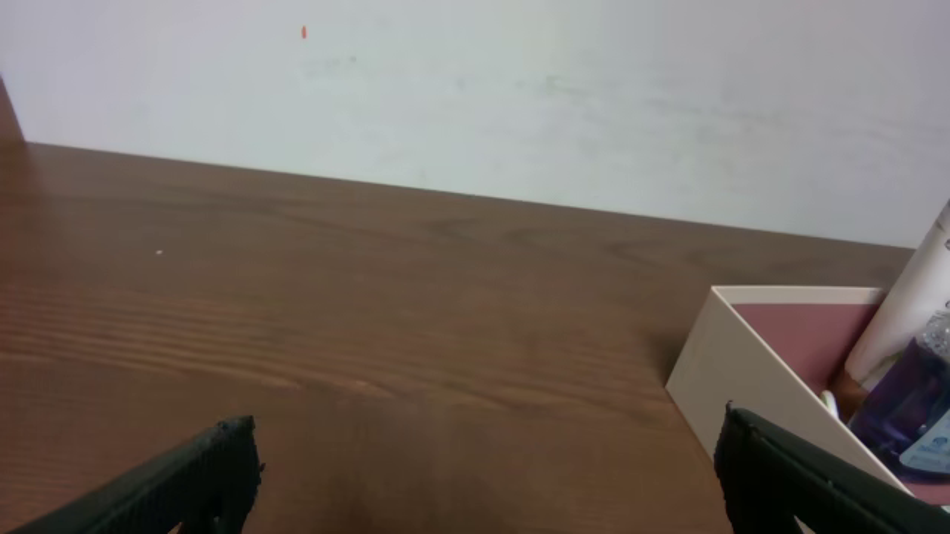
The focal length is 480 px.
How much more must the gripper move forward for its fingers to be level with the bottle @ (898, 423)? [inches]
5.9
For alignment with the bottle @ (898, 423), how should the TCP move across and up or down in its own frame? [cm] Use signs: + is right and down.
(25.7, 14.1)
